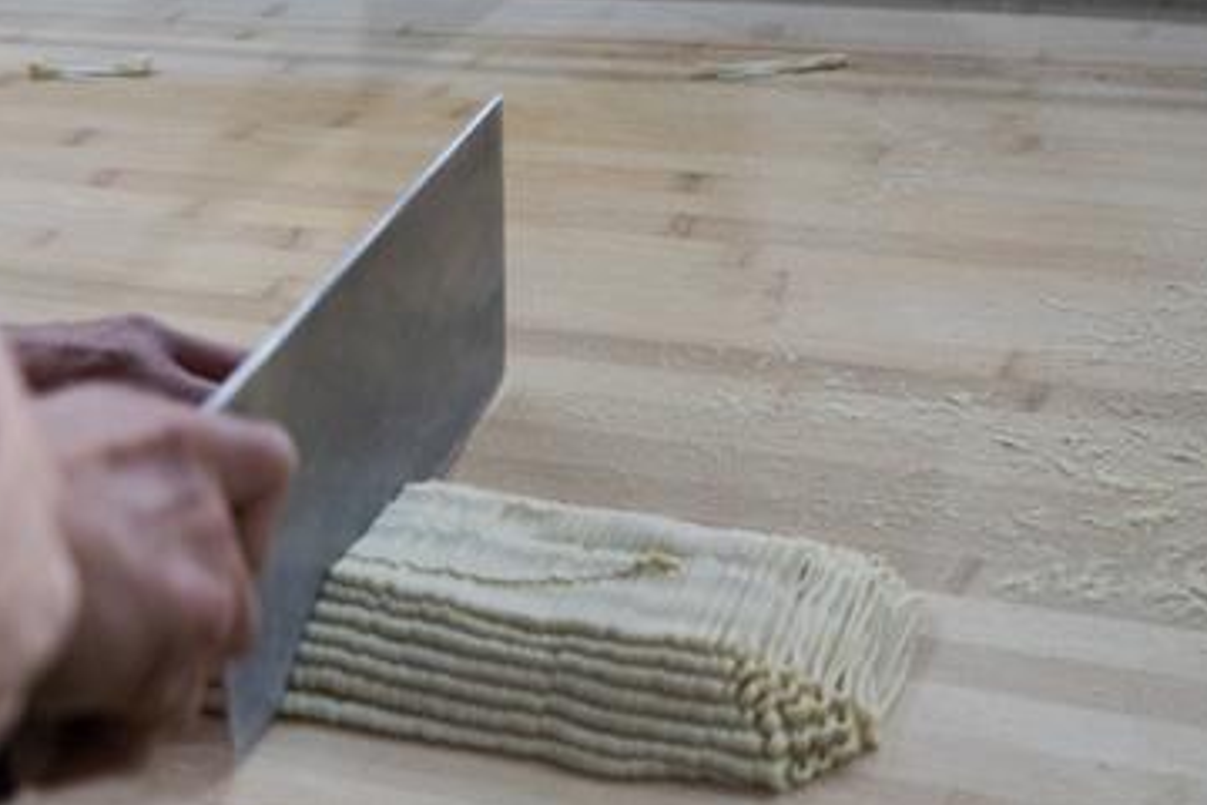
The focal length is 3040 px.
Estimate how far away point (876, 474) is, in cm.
90.2
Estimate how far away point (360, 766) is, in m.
0.78
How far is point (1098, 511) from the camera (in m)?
0.87
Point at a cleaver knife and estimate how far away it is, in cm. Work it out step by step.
Position in the image: (370, 390)
Edges: (229, 732), (497, 102)
Apparent span = √((497 − 229)² + (732 − 102)²) = 685 px
Actual span ≈ 19.0 cm
Distance from the camera = focal length × actual span ÷ apparent span = 3040 × 19.0 ÷ 685 = 84.3 cm
